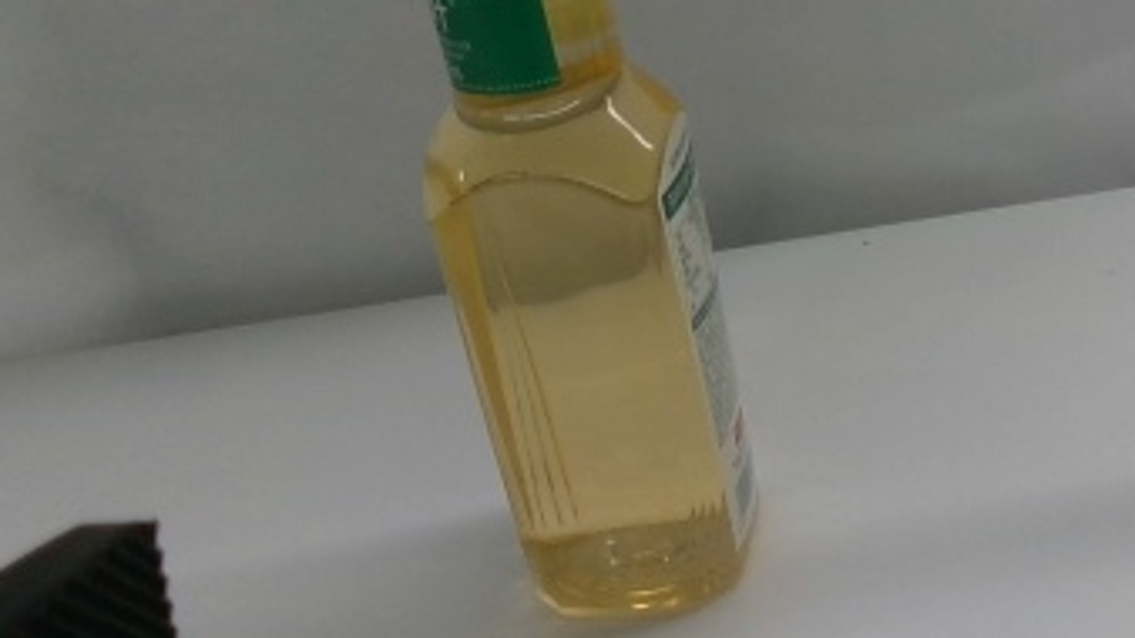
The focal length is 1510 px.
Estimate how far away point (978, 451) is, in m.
0.44
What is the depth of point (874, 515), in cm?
42.1
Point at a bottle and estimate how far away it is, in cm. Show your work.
Pixel: (565, 203)
Edges: (436, 238), (692, 187)
Apparent size = √((692 − 436)² + (238 − 187)²) = 261 px
Real size ≈ 6.0 cm
Distance from the camera = focal length × real size / apparent size = 1510 × 6.0 / 261 = 34.7 cm
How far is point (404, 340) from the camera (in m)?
0.56
